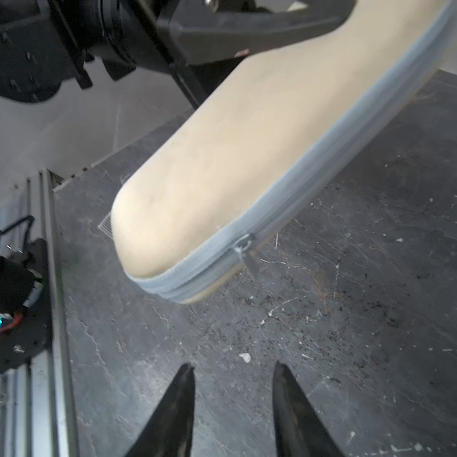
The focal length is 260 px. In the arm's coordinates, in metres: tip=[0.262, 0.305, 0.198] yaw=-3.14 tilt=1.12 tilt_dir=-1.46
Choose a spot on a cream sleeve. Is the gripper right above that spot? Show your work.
Cream sleeve: pixel (240, 157)
Going straight down, the gripper lands at: (278, 413)
Offset right in the image ≈ 0.008 m (measured in the arm's xy plane; from this camera angle, the point appears left of the landing spot)
Offset up in the image ≈ 0.070 m
Image right, in the arm's axes = (cos(yaw), sin(yaw)) = (cos(-3.14), sin(-3.14)) = (-1.000, -0.002)
Image up, in the arm's axes = (-sin(yaw), cos(yaw)) = (0.002, -1.000)
Move = offset right × image right + offset up × image up = 0.008 × (-1.000, -0.002) + 0.070 × (0.002, -1.000) = (-0.008, -0.070) m
New position = tip + move = (0.262, 0.305) + (-0.008, -0.070) = (0.254, 0.235) m
Distance to move = √((-0.008)² + (-0.070)²) = 0.070 m
Lined up (within 0.02 m)? 0.070 ≥ 0.02, so no
